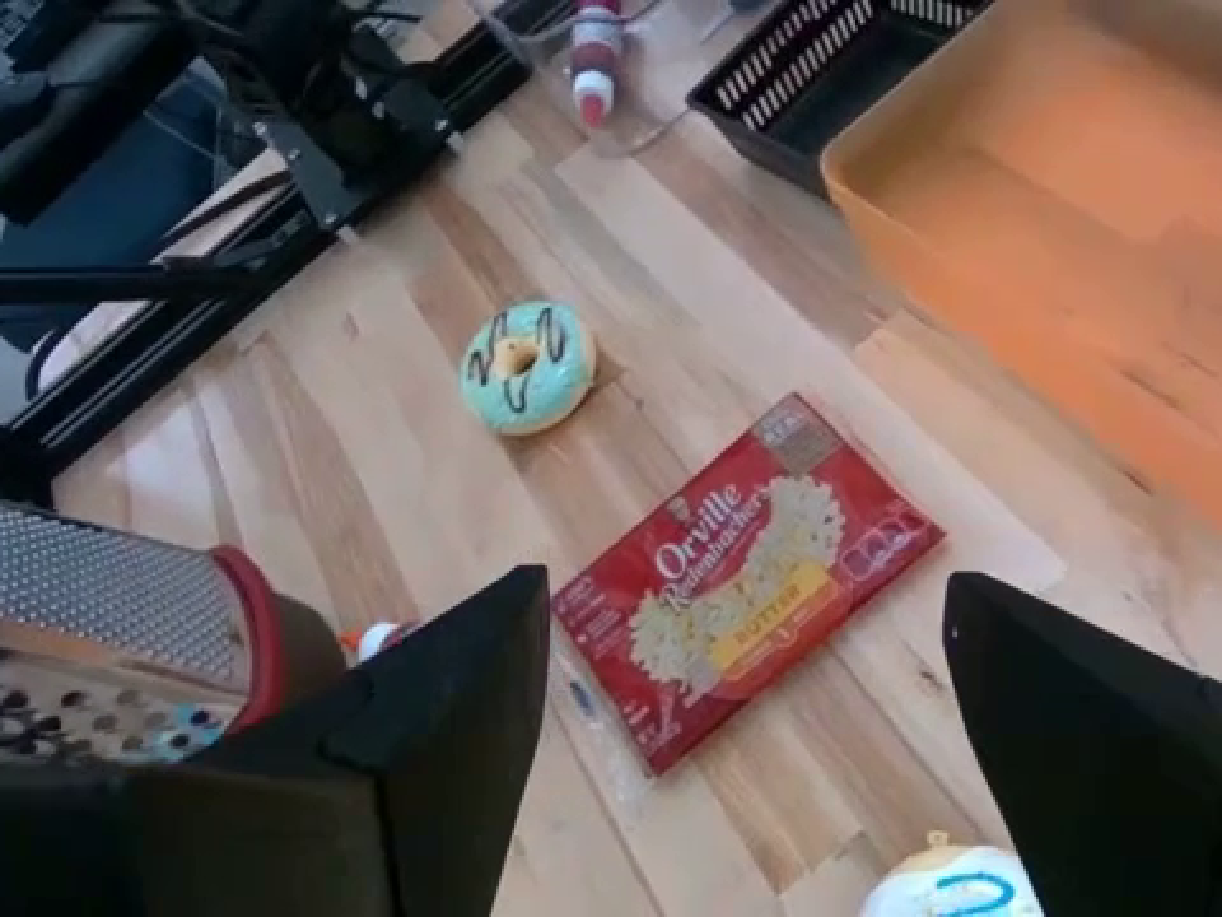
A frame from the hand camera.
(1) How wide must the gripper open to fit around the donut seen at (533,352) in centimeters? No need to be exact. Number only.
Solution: 8
